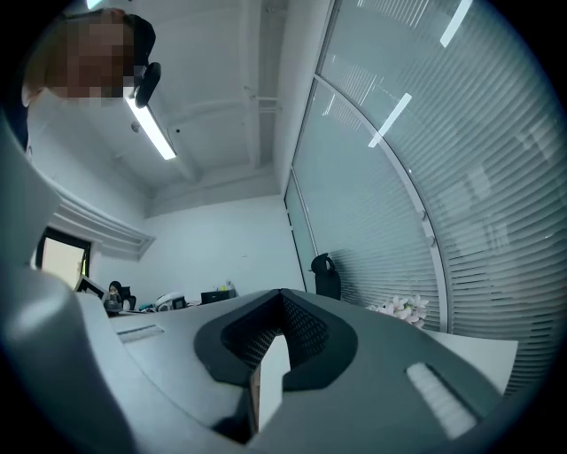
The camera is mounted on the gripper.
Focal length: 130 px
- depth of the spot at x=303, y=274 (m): 2.16
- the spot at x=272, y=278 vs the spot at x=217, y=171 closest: spot at x=272, y=278
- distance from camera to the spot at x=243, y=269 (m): 2.16
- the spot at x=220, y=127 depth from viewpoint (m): 1.92
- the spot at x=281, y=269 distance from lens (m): 2.23
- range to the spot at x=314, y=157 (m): 1.12
